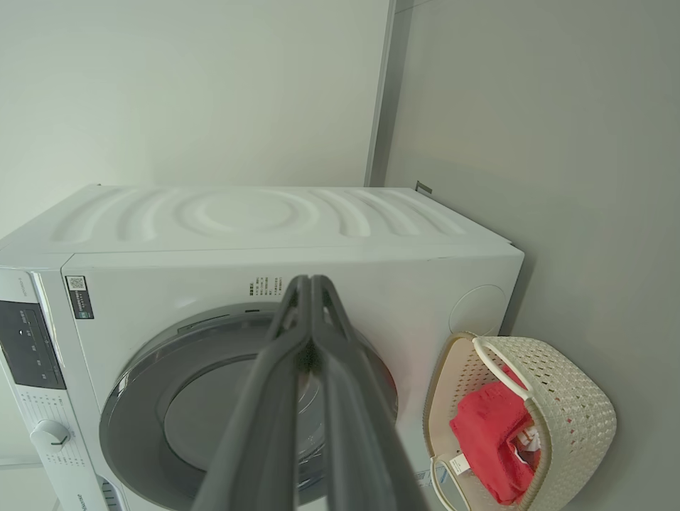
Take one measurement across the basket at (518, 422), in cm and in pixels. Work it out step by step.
True size ≈ 23.2 cm
Opposite edges: (424, 422), (615, 422)
Apparent size = 615 - 424 = 191 px
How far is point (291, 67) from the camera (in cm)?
83.1
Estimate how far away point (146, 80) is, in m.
0.794
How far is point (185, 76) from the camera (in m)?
0.804
